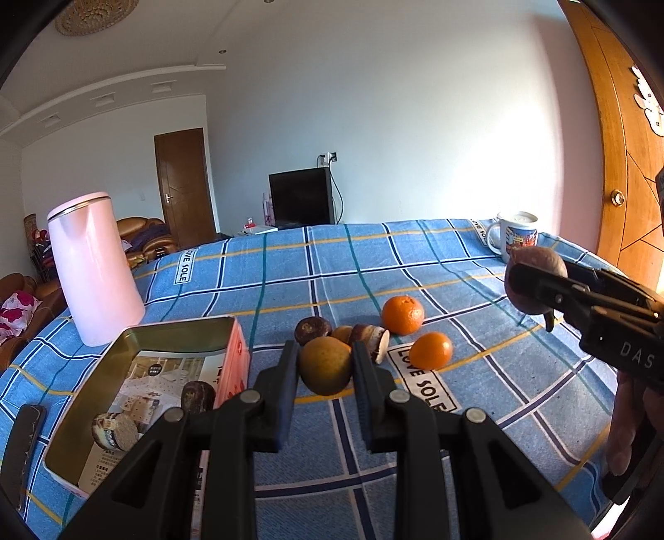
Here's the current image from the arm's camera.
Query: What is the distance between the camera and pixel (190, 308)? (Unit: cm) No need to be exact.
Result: approximately 35 cm
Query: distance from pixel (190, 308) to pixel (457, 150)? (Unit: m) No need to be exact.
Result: approximately 1.32 m
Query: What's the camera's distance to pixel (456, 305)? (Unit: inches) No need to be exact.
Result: approximately 12 in
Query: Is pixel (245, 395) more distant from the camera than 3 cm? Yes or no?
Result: yes
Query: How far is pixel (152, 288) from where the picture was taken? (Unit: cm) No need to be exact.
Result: approximately 40 cm
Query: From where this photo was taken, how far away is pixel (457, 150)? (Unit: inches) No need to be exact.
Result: approximately 41 in
